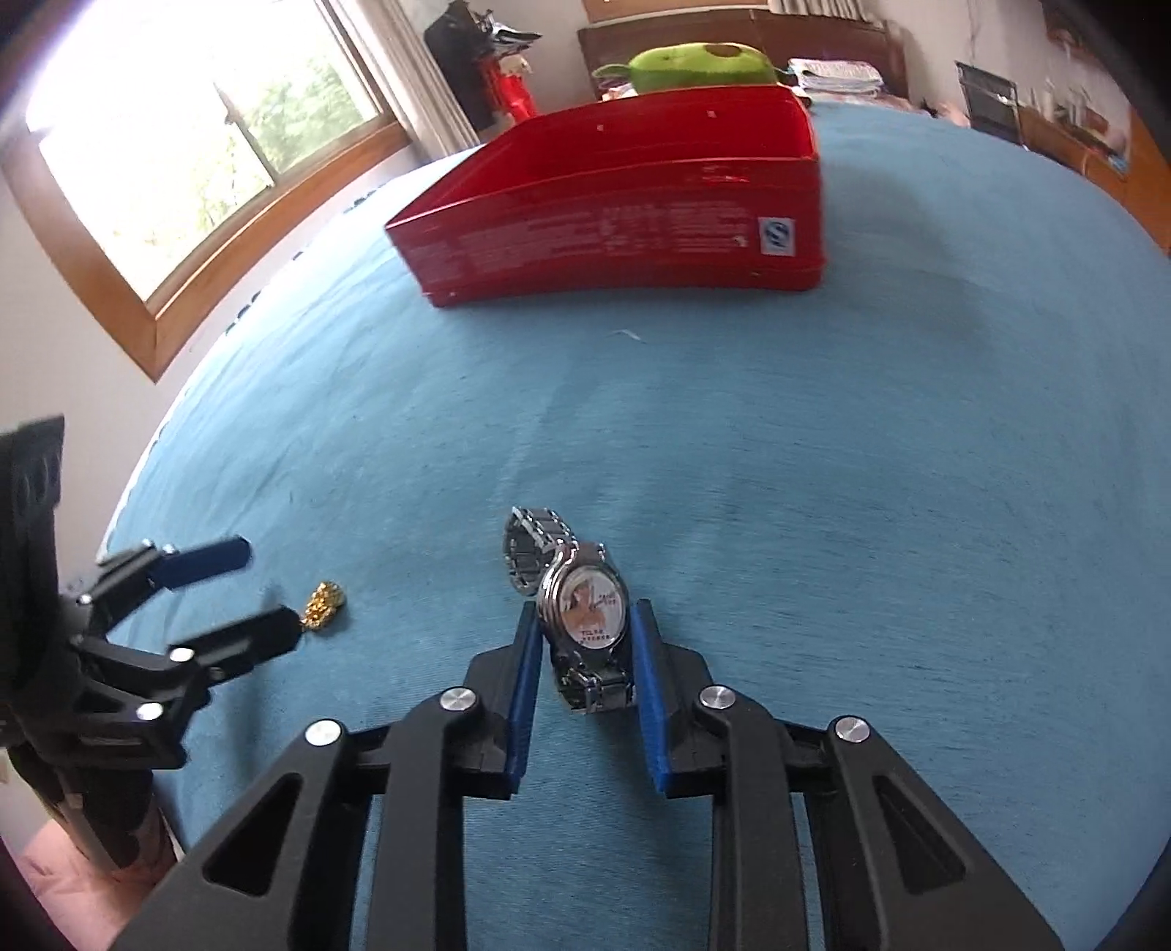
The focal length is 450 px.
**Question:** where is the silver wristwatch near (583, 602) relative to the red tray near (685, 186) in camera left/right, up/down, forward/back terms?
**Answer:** left by 1.7 inches, down by 6.3 inches, back by 1.6 inches

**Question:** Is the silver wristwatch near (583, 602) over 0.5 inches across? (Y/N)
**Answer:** Y

